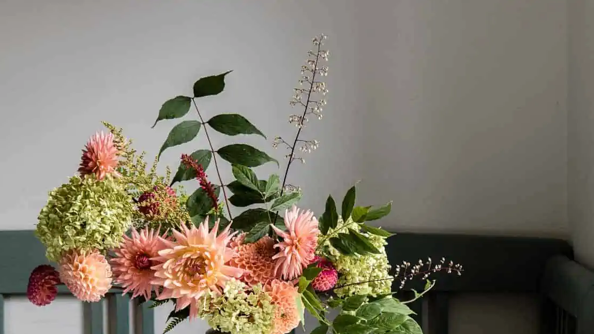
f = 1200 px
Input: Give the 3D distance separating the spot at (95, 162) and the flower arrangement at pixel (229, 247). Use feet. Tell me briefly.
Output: ~0.8ft
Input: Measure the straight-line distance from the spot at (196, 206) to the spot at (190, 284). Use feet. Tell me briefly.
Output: Around 0.5ft.
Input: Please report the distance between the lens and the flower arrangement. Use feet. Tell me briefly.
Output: It's roughly 5.9ft from the lens.
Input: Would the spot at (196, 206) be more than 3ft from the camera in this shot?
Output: yep
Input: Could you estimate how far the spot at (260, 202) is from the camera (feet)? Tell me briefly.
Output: The camera is 6.0ft from the spot at (260, 202).
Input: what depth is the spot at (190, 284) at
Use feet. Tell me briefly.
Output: The depth is 5.6ft.
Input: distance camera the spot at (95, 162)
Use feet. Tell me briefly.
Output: Close to 6.0ft.
